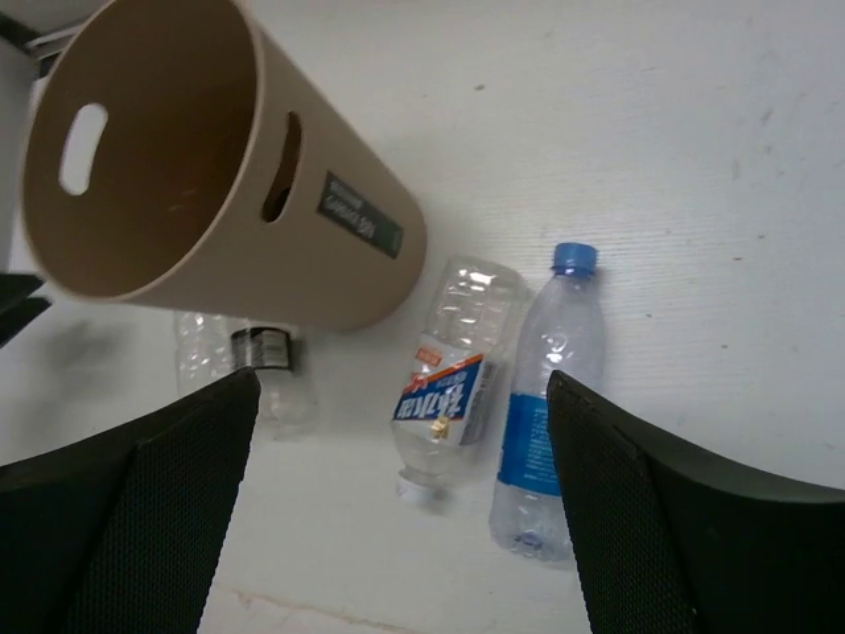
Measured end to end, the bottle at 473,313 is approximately 0.206 m.
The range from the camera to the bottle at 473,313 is 0.433 m.
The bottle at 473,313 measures 0.061 m across.
